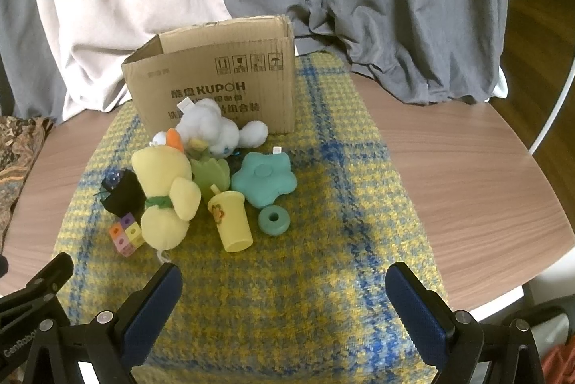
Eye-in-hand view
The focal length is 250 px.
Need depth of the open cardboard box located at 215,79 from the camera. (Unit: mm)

Approx. 281 mm.

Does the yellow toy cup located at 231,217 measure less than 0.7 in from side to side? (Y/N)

N.

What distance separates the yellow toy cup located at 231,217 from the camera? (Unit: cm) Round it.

Approx. 25 cm.

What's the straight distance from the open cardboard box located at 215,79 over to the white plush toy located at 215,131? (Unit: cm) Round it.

Approx. 7 cm.

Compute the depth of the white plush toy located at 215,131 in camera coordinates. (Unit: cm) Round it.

Approx. 27 cm.

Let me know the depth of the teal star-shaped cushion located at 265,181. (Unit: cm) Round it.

Approx. 28 cm.

